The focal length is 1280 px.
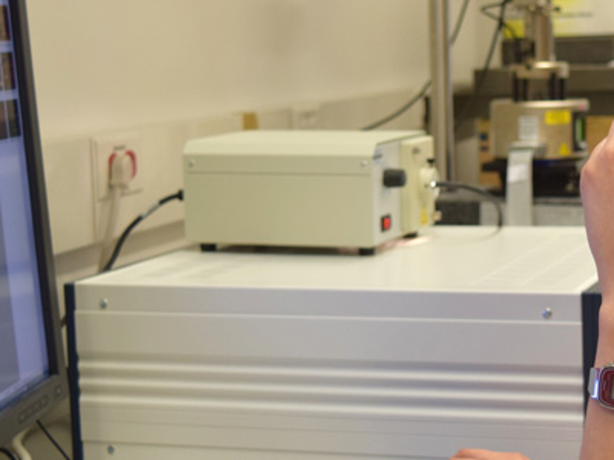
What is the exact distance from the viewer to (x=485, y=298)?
3.60 feet

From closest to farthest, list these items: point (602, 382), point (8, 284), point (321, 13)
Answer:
point (602, 382)
point (8, 284)
point (321, 13)

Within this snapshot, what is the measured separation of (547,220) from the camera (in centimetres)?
194

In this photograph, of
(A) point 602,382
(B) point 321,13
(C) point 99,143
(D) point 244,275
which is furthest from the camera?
(B) point 321,13

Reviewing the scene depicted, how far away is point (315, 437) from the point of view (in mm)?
1172

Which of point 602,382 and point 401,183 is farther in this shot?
point 401,183

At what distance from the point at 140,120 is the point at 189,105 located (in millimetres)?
131

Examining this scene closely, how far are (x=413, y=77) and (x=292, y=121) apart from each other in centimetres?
66

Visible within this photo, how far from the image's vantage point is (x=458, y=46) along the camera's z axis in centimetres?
292

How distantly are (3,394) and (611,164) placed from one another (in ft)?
1.62

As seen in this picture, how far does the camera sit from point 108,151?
1613 mm

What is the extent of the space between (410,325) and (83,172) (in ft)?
1.96

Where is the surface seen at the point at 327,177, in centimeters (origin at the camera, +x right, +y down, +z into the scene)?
(2, -5, 133)

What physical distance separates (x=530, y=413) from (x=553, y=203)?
0.91 metres

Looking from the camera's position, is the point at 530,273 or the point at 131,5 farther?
the point at 131,5

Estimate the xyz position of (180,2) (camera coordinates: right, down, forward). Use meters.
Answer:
(-0.18, -0.32, 1.82)

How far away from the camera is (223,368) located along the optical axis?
3.93ft

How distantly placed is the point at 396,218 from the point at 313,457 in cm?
31

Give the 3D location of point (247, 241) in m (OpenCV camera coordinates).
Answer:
(-0.06, 0.01, 1.39)

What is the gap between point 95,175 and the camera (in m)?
1.60

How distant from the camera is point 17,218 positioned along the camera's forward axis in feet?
3.42

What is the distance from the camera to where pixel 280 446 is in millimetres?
1185

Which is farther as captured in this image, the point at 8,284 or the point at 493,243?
the point at 493,243
